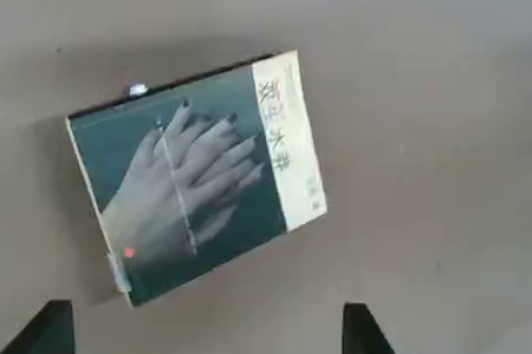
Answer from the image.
The horizontal offset in the image from the tool tip to the book is 2.5 cm to the left.
Along the camera's viewing axis, the book is 38.8 cm out.
In the gripper frame, the vertical correction needed to align with the book is 1.6 cm up.
